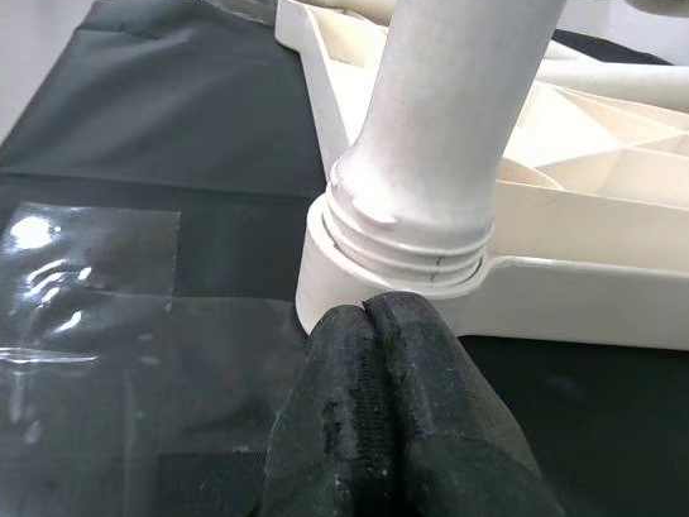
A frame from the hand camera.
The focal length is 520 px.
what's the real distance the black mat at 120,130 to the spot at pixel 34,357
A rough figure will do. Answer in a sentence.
Between the black mat at 120,130 and the spot at pixel 34,357, the distance is 15 cm.
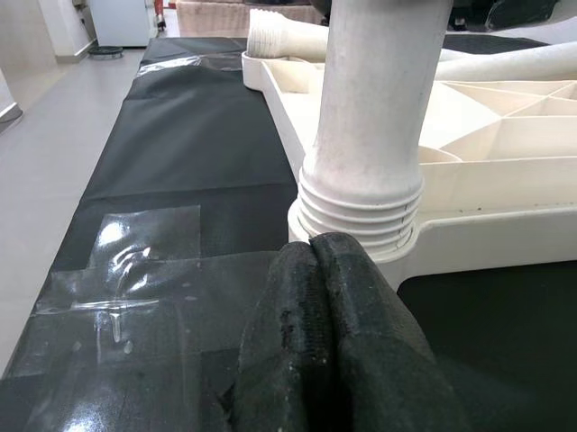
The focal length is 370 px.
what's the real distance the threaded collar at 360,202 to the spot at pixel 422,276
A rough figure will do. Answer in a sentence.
Between the threaded collar at 360,202 and the spot at pixel 422,276, the distance is 7 cm.
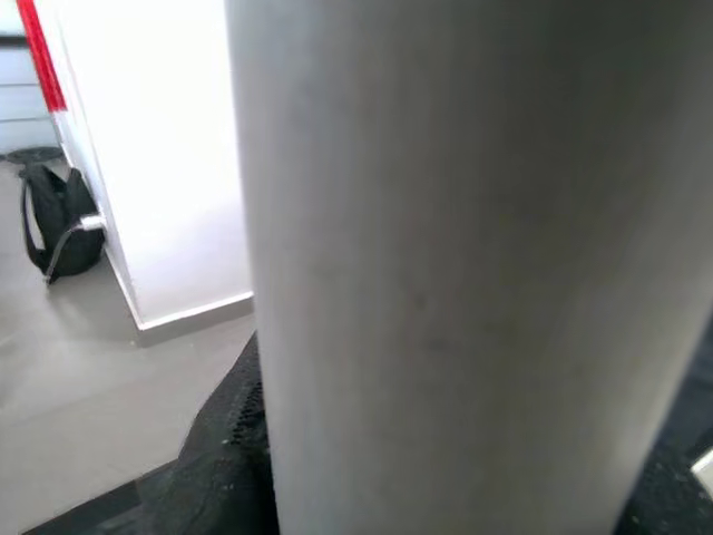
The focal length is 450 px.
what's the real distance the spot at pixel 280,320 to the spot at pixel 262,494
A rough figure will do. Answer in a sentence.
Between the spot at pixel 280,320 and the spot at pixel 262,494, the distance is 3 cm.
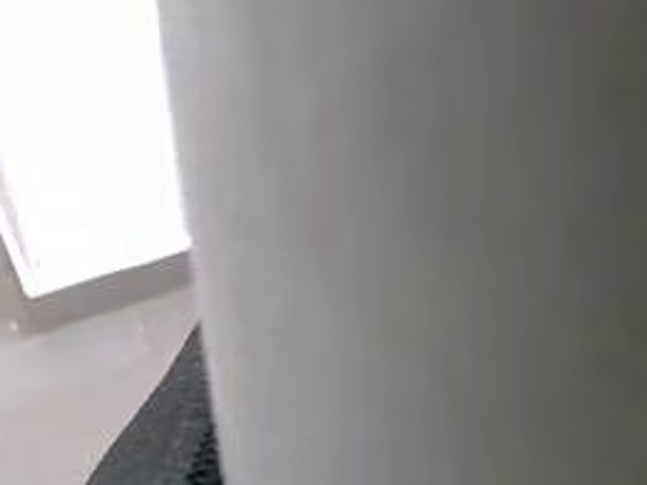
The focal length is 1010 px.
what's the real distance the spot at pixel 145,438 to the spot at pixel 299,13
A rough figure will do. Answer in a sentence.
Between the spot at pixel 145,438 and the spot at pixel 299,13, the distance is 4 cm.
